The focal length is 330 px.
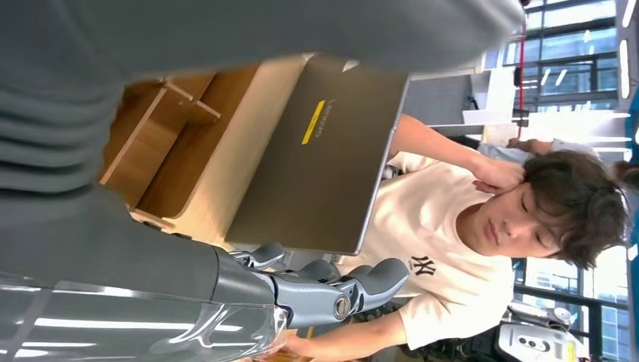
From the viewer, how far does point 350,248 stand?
27.1cm

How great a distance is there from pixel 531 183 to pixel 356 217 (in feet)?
1.558

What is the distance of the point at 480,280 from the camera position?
0.771 metres

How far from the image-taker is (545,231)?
0.565 metres

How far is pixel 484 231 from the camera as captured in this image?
0.650m

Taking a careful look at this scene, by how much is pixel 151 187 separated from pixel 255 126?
0.229m

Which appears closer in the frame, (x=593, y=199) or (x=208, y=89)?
(x=208, y=89)

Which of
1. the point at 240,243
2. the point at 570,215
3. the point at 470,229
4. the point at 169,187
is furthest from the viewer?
the point at 470,229

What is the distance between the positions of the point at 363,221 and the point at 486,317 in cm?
67.1

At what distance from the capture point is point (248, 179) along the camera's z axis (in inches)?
18.89

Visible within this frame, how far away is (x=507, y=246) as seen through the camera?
2.047ft

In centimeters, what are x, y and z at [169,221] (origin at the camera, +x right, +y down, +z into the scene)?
(-11.5, 2.8, 24.9)

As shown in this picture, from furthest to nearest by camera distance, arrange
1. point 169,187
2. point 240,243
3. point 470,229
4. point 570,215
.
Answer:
point 470,229 > point 570,215 > point 240,243 > point 169,187

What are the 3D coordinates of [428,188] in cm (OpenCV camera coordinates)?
(28.7, 1.0, 84.6)

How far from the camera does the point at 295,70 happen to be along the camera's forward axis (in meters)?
0.555

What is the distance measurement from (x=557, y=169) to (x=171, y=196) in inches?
24.13

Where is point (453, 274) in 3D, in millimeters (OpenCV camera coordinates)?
(332, 219, 796)

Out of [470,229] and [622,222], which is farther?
[470,229]

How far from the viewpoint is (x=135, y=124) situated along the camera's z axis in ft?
0.794

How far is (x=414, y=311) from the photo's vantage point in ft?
2.564

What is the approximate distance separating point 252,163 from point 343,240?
24.9 cm

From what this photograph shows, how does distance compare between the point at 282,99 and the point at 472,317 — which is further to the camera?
the point at 472,317

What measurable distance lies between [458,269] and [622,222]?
13.72 inches
